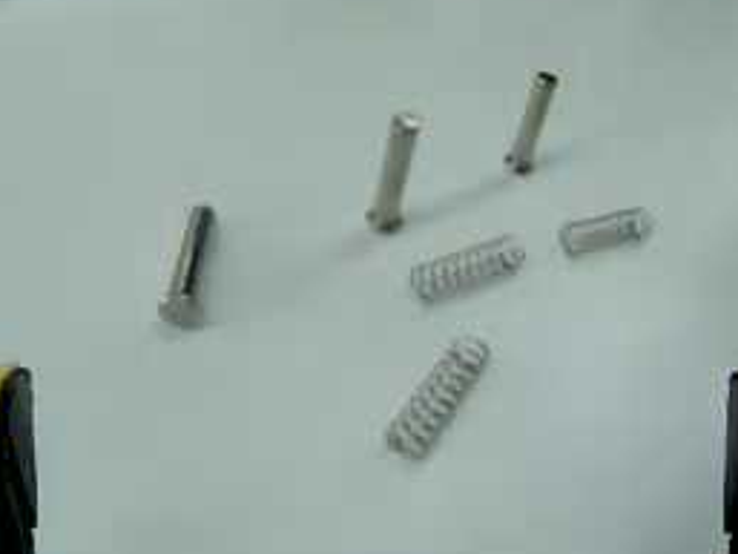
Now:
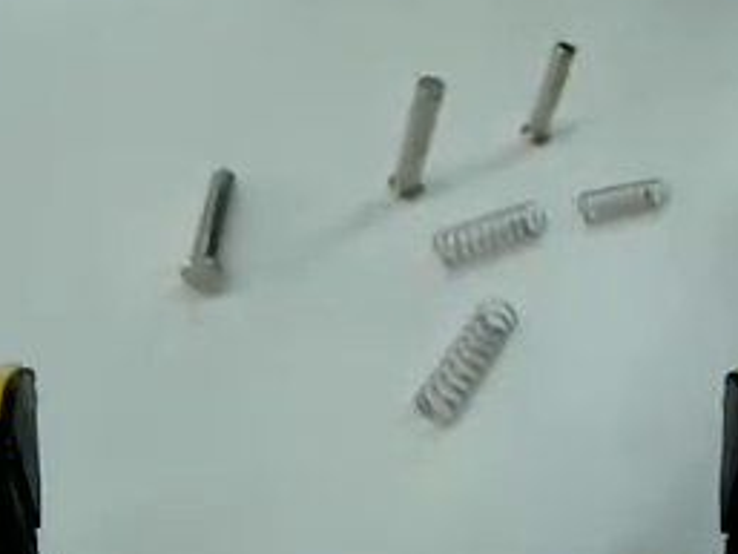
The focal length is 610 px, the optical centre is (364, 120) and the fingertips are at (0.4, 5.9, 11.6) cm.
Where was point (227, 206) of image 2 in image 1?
[205, 243]
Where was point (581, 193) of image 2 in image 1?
[563, 225]
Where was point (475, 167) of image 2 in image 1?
[455, 200]
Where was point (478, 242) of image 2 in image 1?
[454, 276]
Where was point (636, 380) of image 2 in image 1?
[613, 413]
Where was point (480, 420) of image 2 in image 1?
[453, 454]
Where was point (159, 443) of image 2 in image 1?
[139, 470]
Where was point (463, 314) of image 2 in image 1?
[437, 349]
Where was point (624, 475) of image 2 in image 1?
[601, 506]
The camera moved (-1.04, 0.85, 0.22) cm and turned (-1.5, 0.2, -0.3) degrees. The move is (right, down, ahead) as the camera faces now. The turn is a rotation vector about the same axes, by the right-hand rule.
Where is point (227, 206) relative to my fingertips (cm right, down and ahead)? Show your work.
Match in image 1: (205, 243)
Lens distortion: small
Without the rotation = (205, 243) rotated by (1.5, -0.2, 0.3) degrees = (203, 226)
Shift in x = 203 - 227 = -24 px
Pixels from centre = 203 - 364 = -161 px
Depth = (focal length * move right - pixels from centre * move ahead) / shift = (610 * (-1.04) - (-161) * 0.22) / (-24) = (-634.4 - (-35.42)) / (-24) = -598.98 / (-24) = 25.0 cm
Right of the camera ≈ -5.8 cm
Down from the camera ≈ 3.6 cm
From the fingertips = (right, down, depth) - fingertips = (-5.8, 3.6, 25.0) - (0.4, 5.9, 11.6) = (-6.2, -2.3, 13.4) cm
Would the fingertips close on that exact spot? no
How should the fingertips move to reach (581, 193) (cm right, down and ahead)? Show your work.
Match in image 1: (563, 225)
Lens distortion: small
Without the rotation = (563, 225) rotated by (1.5, -0.2, 0.3) degrees = (559, 210)
Shift in x = 559 - 581 = -22 px
Pixels from centre = 559 - 364 = 195 px
Depth = (focal length * move right - pixels from centre * move ahead) / shift = (610 * (-1.04) - 195 * 0.22) / (-22) = (-634.4 - 42.9) / (-22) = -677.3 / (-22) = 30.8 cm
Right of the camera ≈ 11.5 cm
Down from the camera ≈ 3.9 cm
From the fingertips = (right, down, depth) - fingertips = (11.5, 3.9, 30.8) - (0.4, 5.9, 11.6) = (11.1, -2.0, 19.2) cm
Would the fingertips close on that exact spot? no
